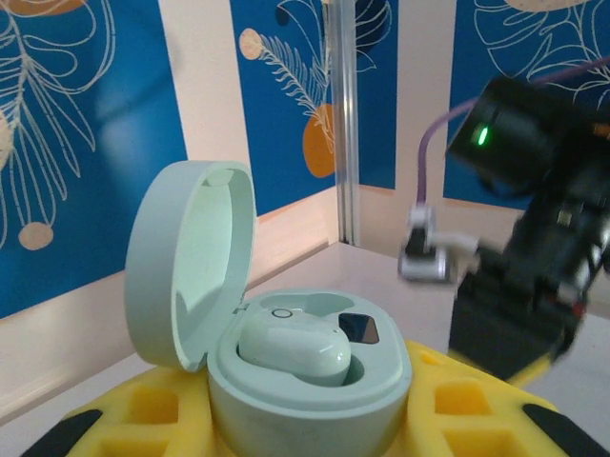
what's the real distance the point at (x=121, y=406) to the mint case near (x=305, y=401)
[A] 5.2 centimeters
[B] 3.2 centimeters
B
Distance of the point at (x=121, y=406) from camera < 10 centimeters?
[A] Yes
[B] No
A
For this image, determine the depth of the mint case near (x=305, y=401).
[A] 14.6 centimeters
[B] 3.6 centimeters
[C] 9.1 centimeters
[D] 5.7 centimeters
D
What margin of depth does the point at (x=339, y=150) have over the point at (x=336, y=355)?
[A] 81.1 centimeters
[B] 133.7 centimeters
A
